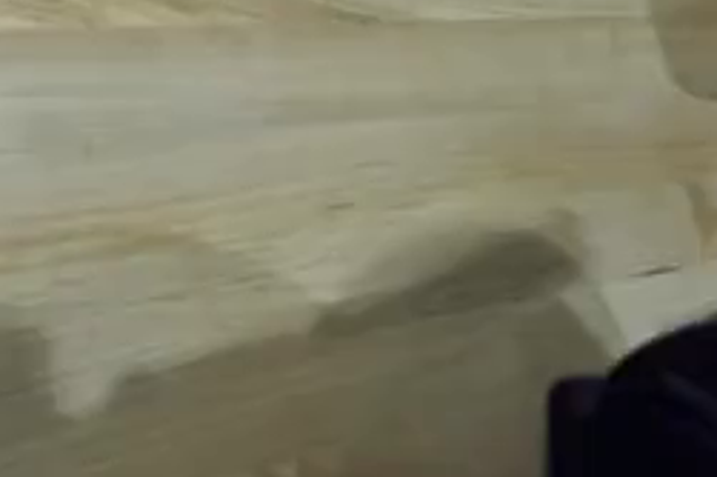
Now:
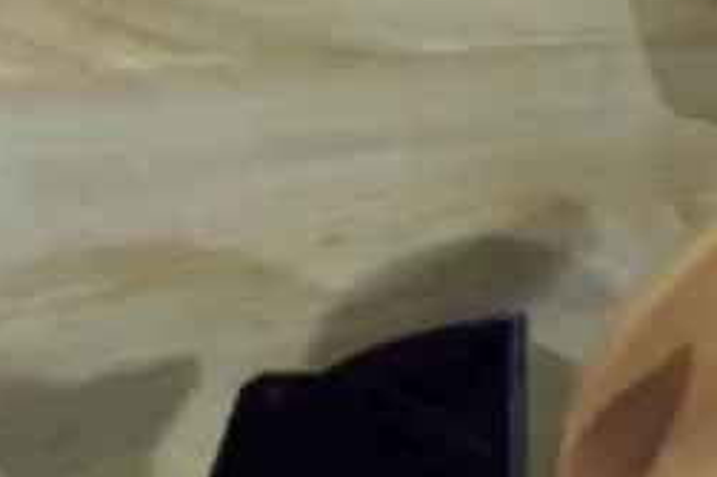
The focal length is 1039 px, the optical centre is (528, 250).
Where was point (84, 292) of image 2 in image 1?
[82, 250]
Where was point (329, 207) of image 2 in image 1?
[332, 173]
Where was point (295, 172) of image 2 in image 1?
[299, 137]
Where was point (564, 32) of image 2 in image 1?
[574, 6]
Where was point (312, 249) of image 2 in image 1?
[314, 216]
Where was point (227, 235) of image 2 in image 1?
[228, 198]
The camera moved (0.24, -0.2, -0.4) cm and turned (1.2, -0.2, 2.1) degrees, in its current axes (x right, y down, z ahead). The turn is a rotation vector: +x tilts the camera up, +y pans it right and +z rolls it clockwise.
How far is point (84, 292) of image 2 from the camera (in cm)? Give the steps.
In image 1: (82, 250)
Lens distortion: small
Corrected for the turn = (82, 250) rotated by (-1.2, 0.2, -2.1) degrees = (87, 288)
Shift in y = 288 - 292 = -4 px, too small to triangulate
Estimated depth ~ 39.7 cm
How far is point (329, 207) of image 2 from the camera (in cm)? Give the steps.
In image 1: (332, 173)
Lens distortion: small
Corrected for the turn = (332, 173) rotated by (-1.2, 0.2, -2.1) degrees = (334, 202)
Shift in x = 334 - 329 = 5 px, too small to triangulate
Estimated depth ~ 45.8 cm
